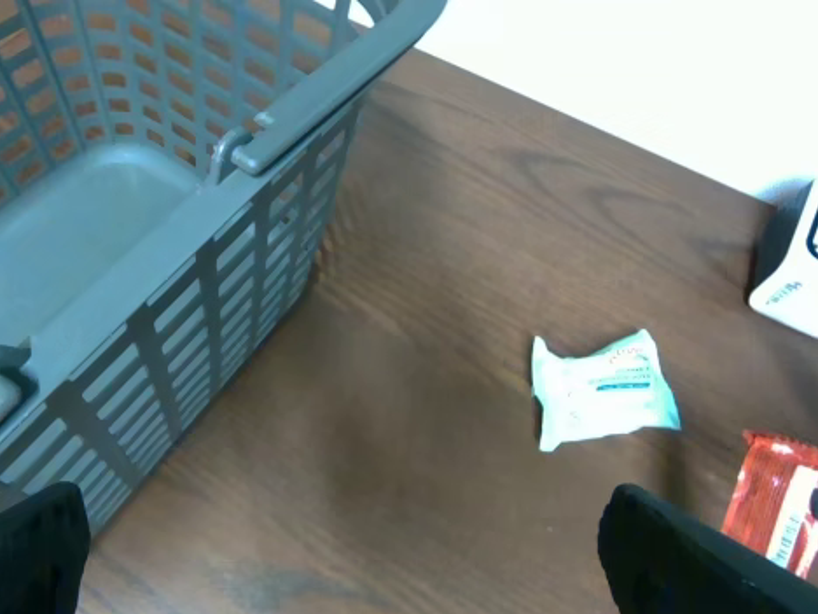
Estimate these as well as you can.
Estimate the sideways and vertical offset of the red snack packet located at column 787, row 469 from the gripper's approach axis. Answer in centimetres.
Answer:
Right by 23.7 centimetres / down by 13.1 centimetres.
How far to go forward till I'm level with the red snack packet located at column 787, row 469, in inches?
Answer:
6.3 inches.
